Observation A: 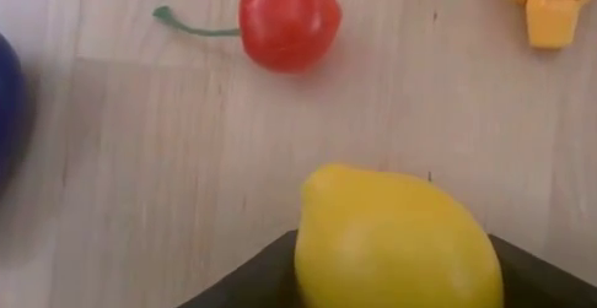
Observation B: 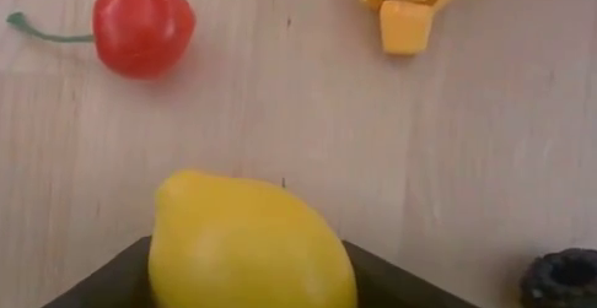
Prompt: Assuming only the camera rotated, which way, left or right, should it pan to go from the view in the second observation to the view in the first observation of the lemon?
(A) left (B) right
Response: A

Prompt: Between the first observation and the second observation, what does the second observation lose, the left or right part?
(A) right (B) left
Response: B

